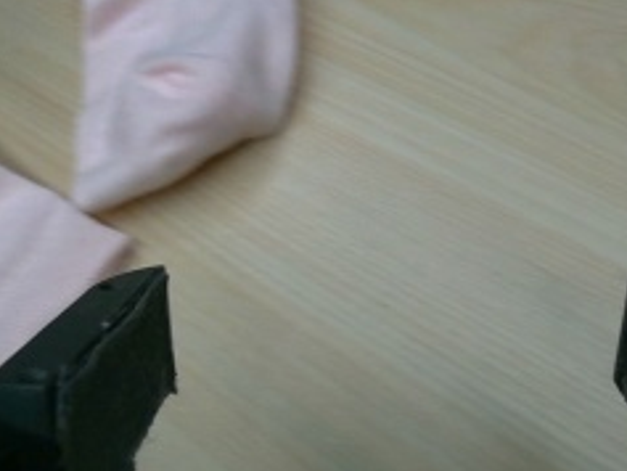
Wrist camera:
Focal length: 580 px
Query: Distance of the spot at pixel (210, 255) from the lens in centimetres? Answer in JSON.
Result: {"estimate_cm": 15.9}
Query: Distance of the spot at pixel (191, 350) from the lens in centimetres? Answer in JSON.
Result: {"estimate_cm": 14.6}
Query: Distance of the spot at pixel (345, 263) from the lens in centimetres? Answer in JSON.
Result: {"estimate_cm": 15.2}
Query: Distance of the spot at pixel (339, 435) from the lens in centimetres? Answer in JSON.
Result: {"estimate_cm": 13.0}
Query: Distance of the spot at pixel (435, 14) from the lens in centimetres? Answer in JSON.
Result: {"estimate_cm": 19.5}
